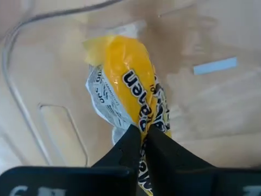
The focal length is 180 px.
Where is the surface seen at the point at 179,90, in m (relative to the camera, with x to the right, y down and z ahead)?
(0.052, -0.008, 0.192)

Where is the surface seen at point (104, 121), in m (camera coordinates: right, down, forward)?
(-0.033, 0.030, 0.220)

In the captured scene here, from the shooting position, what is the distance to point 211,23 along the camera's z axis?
0.542 feet

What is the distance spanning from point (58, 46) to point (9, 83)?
88 mm

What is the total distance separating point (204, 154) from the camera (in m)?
0.215

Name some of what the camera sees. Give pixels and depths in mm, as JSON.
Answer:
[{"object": "crinkly yellow Maruchan ramen packet", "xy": [130, 89], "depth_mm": 99}]

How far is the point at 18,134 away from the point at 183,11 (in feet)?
0.864

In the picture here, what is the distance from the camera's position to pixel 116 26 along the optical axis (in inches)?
7.00

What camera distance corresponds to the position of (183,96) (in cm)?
19.3

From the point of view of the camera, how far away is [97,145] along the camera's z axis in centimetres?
23.4

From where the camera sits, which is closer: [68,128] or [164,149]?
[164,149]

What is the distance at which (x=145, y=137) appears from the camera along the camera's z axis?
0.093 meters

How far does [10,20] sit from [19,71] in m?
0.058

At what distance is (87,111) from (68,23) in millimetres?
103

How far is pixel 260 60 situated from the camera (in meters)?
0.170

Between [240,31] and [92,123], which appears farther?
[92,123]

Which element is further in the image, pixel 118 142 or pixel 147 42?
pixel 147 42

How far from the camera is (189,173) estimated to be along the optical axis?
4.8 centimetres
